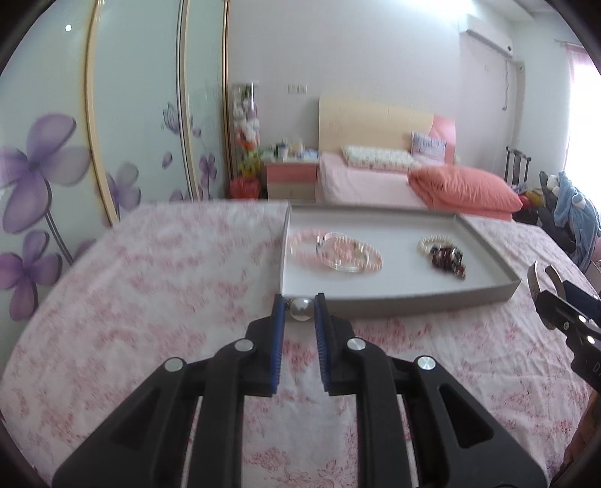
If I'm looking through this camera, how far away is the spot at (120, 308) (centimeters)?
approx. 21.2 cm
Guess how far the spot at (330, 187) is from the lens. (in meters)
approx. 1.420 m
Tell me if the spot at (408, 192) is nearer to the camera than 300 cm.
yes
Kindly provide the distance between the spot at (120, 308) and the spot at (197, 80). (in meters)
approx. 1.707 m
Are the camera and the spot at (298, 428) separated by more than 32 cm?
no
